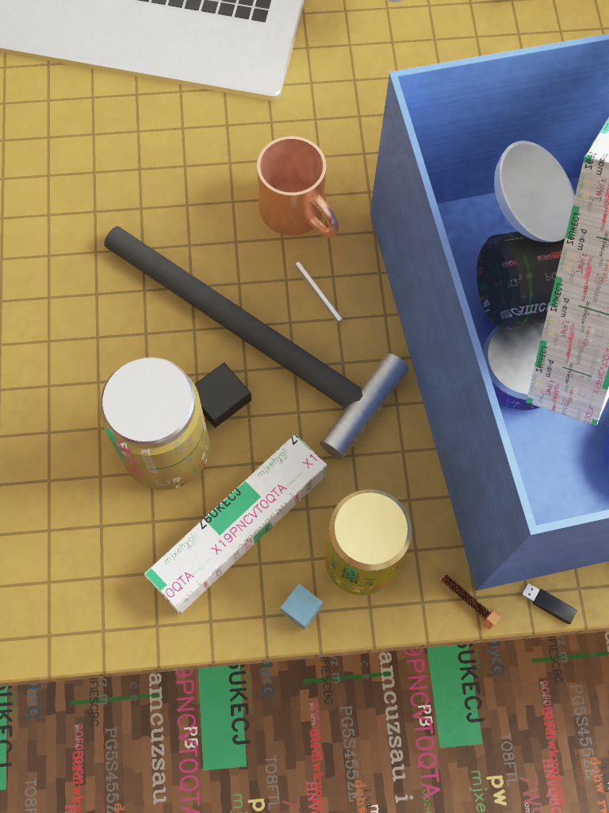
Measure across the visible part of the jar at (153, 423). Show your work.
Physical size ~ 8.0 cm
Edges: (107, 435), (202, 411)
Apparent size = sqrt((202 - 107)**2 + (435 - 411)**2) = 98 px
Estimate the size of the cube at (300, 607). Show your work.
Physical size ~ 2.9 cm
Edges: (291, 620), (311, 594)
Apparent size = sqrt((311 - 291)**2 + (620 - 594)**2) = 33 px
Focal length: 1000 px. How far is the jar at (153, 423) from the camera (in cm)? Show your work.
Distance from the camera = focal length * physical size / apparent size = 1000 * 8.0 / 98 = 81.6 cm
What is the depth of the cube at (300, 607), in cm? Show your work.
Distance from the camera = focal length * physical size / apparent size = 1000 * 2.9 / 33 = 87.9 cm
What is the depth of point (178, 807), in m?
1.558
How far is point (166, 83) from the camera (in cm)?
108.9
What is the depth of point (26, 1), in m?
1.110
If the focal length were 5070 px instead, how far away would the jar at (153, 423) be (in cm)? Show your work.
Distance from the camera = focal length * physical size / apparent size = 5070 * 8.0 / 98 = 413.9 cm
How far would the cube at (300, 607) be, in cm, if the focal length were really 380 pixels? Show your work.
Distance from the camera = focal length * physical size / apparent size = 380 * 2.9 / 33 = 33.4 cm
